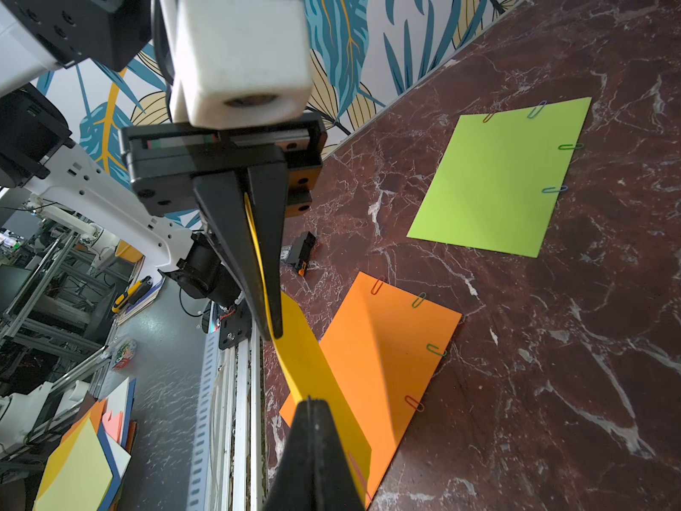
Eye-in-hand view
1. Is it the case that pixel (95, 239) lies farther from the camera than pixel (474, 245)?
Yes.
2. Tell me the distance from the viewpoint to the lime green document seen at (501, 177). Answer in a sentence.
The depth of the lime green document seen at (501, 177) is 384 mm.
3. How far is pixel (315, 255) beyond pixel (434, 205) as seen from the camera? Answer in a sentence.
Depth-wise, pixel (315, 255) exceeds pixel (434, 205) by 80 mm.
